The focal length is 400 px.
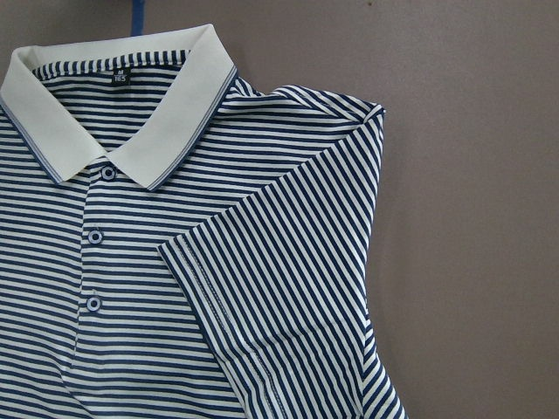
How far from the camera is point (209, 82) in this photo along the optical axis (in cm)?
30.3

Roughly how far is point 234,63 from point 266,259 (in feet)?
0.511

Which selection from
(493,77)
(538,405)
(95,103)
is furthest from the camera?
(95,103)

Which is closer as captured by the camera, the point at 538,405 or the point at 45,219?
the point at 538,405

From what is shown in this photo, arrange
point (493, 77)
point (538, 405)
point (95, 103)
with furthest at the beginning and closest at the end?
point (95, 103) → point (493, 77) → point (538, 405)

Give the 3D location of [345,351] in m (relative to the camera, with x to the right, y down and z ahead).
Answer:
(0.044, 0.097, 0.274)

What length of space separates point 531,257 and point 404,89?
15.0 centimetres

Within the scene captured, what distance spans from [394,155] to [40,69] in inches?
11.16

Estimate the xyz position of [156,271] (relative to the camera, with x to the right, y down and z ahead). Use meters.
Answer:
(-0.092, 0.047, 0.299)

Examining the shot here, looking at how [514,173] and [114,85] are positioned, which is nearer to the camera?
[514,173]

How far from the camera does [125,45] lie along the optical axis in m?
0.315

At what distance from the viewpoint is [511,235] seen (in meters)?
0.283

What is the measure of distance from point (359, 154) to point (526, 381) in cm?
19.1

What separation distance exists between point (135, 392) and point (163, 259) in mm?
97

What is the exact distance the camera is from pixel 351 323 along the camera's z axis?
27.4cm

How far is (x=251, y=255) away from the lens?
294 millimetres

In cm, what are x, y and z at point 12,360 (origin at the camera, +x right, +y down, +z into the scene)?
(-20.0, 11.3, 29.9)

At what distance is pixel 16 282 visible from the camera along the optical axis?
1.008 feet

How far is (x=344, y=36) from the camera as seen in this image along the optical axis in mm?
311

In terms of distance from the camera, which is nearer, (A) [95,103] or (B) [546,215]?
(B) [546,215]

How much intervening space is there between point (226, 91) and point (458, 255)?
0.206 metres

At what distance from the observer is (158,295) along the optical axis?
0.976 ft

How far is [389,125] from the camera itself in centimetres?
30.0
